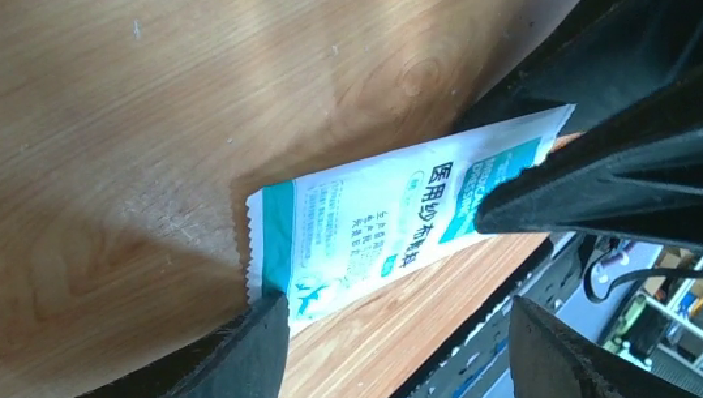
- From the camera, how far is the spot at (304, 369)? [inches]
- 7.2 in or so.
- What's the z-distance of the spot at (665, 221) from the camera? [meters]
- 0.154 m.
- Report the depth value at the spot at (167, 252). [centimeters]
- It's 11.4 cm away.
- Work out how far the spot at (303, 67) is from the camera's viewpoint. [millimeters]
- The spot at (303, 67) sits about 116 mm away.
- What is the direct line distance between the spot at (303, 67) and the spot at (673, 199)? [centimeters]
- Just about 10.9 cm.
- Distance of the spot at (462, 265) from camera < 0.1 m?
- no
